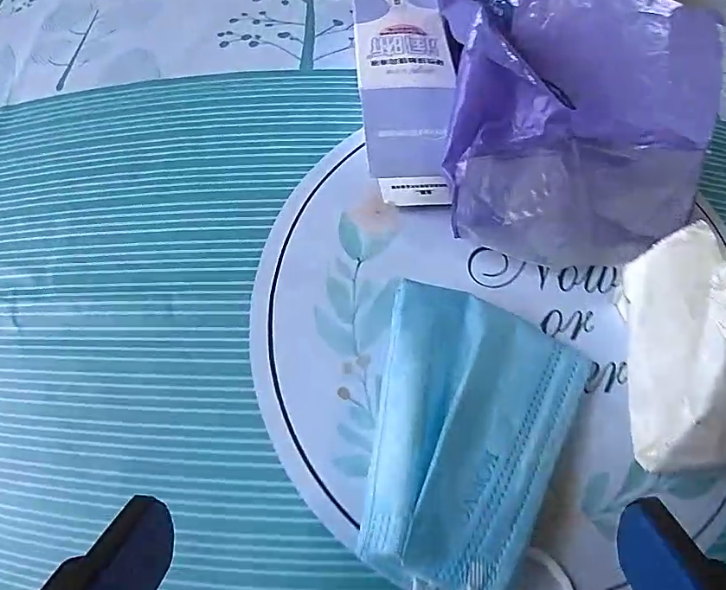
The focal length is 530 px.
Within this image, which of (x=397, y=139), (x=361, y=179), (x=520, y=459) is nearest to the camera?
(x=520, y=459)

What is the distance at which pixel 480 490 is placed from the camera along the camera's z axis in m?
0.138

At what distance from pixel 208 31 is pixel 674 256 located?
226 millimetres

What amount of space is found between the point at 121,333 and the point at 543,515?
0.154m

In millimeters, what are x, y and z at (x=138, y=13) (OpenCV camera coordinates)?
(-123, -156, 243)

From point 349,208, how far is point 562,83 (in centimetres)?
9.1

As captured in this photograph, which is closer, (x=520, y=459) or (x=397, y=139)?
(x=520, y=459)

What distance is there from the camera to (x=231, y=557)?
0.145 m

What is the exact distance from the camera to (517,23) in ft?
0.584

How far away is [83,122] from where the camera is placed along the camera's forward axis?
0.695ft

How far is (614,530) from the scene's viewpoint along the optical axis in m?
0.147

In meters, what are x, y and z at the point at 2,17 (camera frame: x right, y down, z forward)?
(-0.237, -0.189, 0.255)

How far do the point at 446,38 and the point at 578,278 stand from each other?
10.1 cm

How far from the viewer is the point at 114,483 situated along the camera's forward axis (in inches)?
6.02

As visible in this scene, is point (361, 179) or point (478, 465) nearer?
point (478, 465)

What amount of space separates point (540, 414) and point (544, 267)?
0.057 m

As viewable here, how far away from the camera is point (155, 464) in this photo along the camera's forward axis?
6.13 inches

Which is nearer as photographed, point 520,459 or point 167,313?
point 520,459

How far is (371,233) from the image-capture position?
18.8 centimetres

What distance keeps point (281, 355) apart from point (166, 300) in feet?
0.151

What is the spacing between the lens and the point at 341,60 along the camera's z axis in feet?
0.732

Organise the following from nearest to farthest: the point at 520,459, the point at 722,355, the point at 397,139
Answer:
the point at 722,355 < the point at 520,459 < the point at 397,139

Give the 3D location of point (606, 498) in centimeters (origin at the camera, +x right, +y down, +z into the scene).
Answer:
(7.9, 6.5, 15.2)
